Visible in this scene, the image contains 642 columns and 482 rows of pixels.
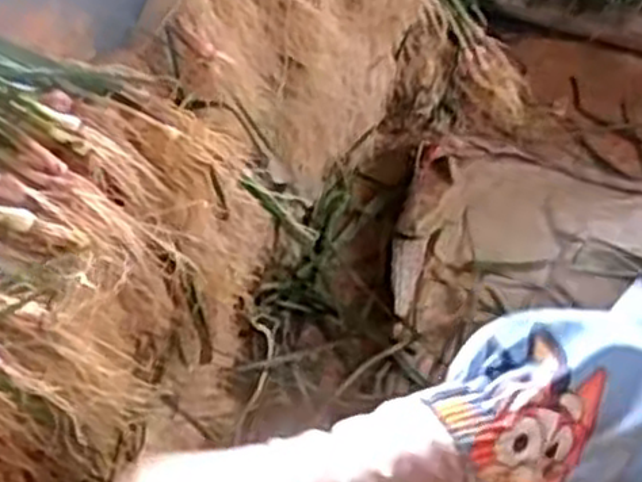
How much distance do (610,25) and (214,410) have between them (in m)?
0.82

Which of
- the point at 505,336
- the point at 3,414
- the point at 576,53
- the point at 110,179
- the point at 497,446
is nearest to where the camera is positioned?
the point at 497,446

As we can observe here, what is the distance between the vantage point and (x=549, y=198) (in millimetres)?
1093

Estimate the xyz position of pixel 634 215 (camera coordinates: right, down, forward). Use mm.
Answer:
(349, -30, 1071)

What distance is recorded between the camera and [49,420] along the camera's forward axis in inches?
18.71

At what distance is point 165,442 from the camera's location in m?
0.81

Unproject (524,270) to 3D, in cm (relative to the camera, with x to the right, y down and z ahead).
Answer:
(21.3, 2.9, 100.5)

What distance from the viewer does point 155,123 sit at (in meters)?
0.58

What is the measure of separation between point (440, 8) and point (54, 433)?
78.5cm

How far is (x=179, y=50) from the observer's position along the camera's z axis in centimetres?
70.4

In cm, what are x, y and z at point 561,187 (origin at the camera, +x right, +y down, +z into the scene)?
(27.9, -6.4, 110.9)

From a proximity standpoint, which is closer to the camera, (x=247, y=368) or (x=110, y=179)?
(x=110, y=179)

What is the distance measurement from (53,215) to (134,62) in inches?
8.47

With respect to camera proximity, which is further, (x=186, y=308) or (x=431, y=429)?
(x=186, y=308)

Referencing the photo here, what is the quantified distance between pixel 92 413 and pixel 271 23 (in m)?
0.44

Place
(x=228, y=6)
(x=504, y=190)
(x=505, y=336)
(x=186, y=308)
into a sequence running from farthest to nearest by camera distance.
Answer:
(x=504, y=190) > (x=228, y=6) > (x=186, y=308) > (x=505, y=336)

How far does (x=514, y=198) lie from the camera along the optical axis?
3.554 feet

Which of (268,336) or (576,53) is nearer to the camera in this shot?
(268,336)

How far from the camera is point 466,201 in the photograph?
1.07 m

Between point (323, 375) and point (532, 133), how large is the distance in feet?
1.51

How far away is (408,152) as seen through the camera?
1103 mm

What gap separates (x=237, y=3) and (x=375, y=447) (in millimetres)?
546

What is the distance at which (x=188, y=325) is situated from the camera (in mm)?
633
